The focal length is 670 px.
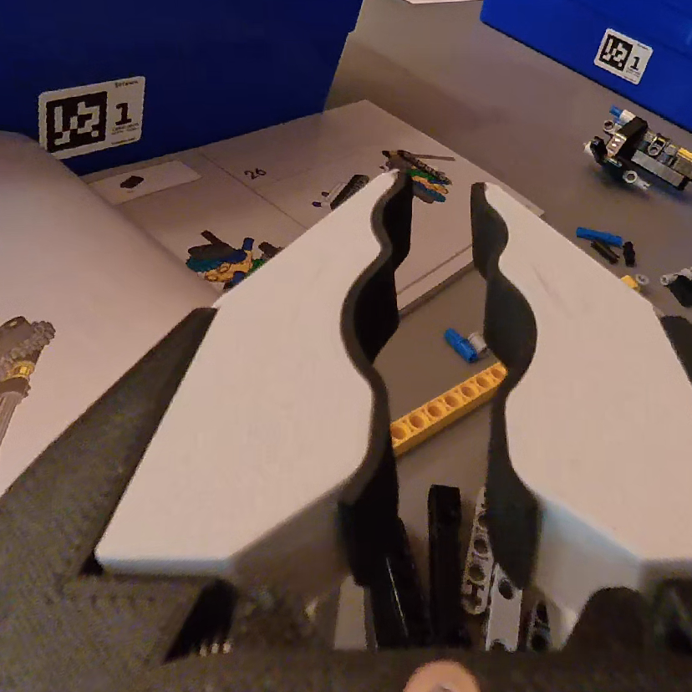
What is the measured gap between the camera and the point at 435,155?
346 mm

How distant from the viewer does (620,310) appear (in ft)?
0.297

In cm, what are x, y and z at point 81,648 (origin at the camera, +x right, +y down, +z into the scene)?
(-2.1, 2.4, 6.6)

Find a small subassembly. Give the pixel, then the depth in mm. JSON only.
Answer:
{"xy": [643, 152], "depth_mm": 379}

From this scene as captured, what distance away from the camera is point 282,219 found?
0.282 m

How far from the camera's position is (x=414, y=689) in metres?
0.056

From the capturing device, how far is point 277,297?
0.100 m

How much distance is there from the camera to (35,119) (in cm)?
24.4

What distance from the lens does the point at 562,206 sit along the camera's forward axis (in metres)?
0.346

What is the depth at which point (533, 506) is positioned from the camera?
7.1 cm
